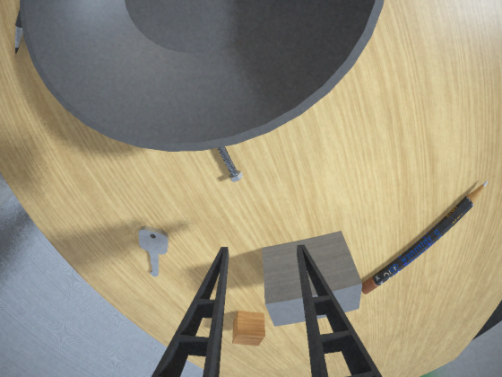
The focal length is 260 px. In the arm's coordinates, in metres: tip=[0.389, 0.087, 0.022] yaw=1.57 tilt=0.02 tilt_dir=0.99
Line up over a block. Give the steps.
Block: pixel (288, 280)
Where the gripper would land: (259, 192)
Gap right in the image ~ 0.014 m
Gap up in the image ~ -0.040 m
Image right, in the arm's axes = (cos(yaw), sin(yaw)) = (cos(1.57), sin(1.57)) = (0.001, 1.000)
Image up, in the arm's axes = (-sin(yaw), cos(yaw)) = (-1.000, 0.001)
Move = gap right * image right + gap up * image up = 0.014 * (0.001, 1.000) + (-0.040) * (-1.000, 0.001) = (0.040, 0.014) m
New position = tip + move = (0.389, 0.087) + (0.040, 0.014) = (0.429, 0.101) m
Distance to move = sqrt(0.040**2 + 0.014**2) = 0.042 m
Already lined up (within 0.02 m)? 0.042 >= 0.02, so no
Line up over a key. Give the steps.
Key: pixel (153, 245)
Where the gripper would land: (259, 192)
Gap right in the image ~ -0.071 m
Gap up in the image ~ -0.038 m
Image right, in the arm's axes = (cos(yaw), sin(yaw)) = (cos(1.57), sin(1.57)) = (0.001, 1.000)
Image up, in the arm's axes = (-sin(yaw), cos(yaw)) = (-1.000, 0.001)
Move = gap right * image right + gap up * image up = -0.071 * (0.001, 1.000) + (-0.038) * (-1.000, 0.001) = (0.038, -0.071) m
New position = tip + move = (0.389, 0.087) + (0.038, -0.071) = (0.427, 0.016) m
Distance to move = sqrt(0.038**2 + (-0.071)**2) = 0.081 m
Already lined up (within 0.02 m)? 0.081 >= 0.02, so no
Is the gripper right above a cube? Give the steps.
Cube: pixel (248, 328)
Where the gripper would land: (259, 192)
Gap right in the image ~ -0.013 m
Gap up in the image ~ -0.125 m
Image right, in the arm's axes = (cos(yaw), sin(yaw)) = (cos(1.57), sin(1.57)) = (0.001, 1.000)
Image up, in the arm's axes = (-sin(yaw), cos(yaw)) = (-1.000, 0.001)
Move = gap right * image right + gap up * image up = -0.013 * (0.001, 1.000) + (-0.125) * (-1.000, 0.001) = (0.125, -0.013) m
New position = tip + move = (0.389, 0.087) + (0.125, -0.013) = (0.514, 0.074) m
Distance to move = sqrt(0.125**2 + (-0.013)**2) = 0.126 m
Lined up (within 0.02 m)? 0.126 >= 0.02, so no
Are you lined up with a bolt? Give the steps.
Bolt: pixel (229, 165)
Where the gripper would land: (259, 192)
Gap right in the image ~ -0.015 m
Gap up in the image ~ 0.019 m
Image right, in the arm's axes = (cos(yaw), sin(yaw)) = (cos(1.57), sin(1.57)) = (0.001, 1.000)
Image up, in the arm's axes = (-sin(yaw), cos(yaw)) = (-1.000, 0.001)
Move = gap right * image right + gap up * image up = -0.015 * (0.001, 1.000) + 0.019 * (-1.000, 0.001) = (-0.019, -0.015) m
New position = tip + move = (0.389, 0.087) + (-0.019, -0.015) = (0.370, 0.072) m
Distance to move = sqrt((-0.019)**2 + (-0.015)**2) = 0.024 m
Lined up (within 0.02 m)? 0.024 >= 0.02, so no
